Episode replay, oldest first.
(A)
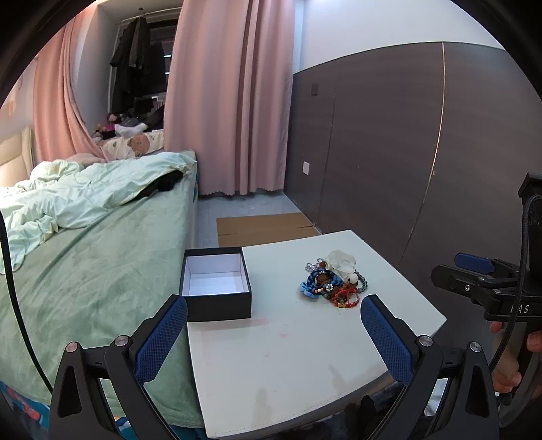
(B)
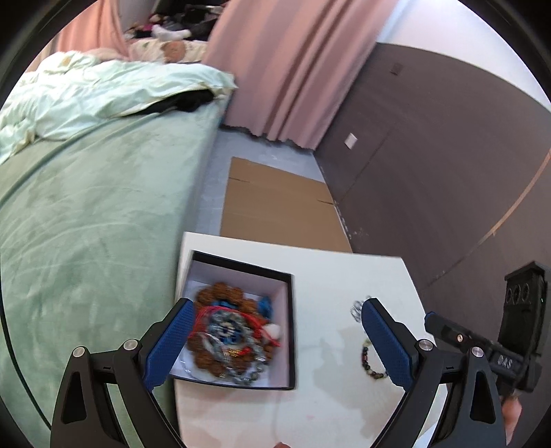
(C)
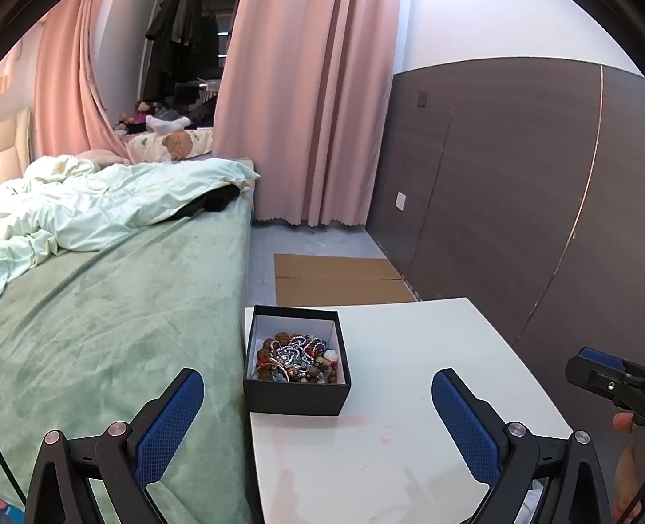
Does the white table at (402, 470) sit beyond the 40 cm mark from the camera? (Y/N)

N

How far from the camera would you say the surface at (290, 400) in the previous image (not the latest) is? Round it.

18 cm

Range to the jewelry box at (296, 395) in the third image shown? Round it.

24 cm

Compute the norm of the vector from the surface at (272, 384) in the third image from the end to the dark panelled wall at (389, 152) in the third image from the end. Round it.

91 cm

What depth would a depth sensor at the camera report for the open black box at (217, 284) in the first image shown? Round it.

36 cm

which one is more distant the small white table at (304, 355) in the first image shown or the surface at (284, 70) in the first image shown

the surface at (284, 70) in the first image shown

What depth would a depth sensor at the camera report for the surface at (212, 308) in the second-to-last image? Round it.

19 cm

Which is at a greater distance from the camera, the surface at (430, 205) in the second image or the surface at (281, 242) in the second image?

the surface at (281, 242) in the second image

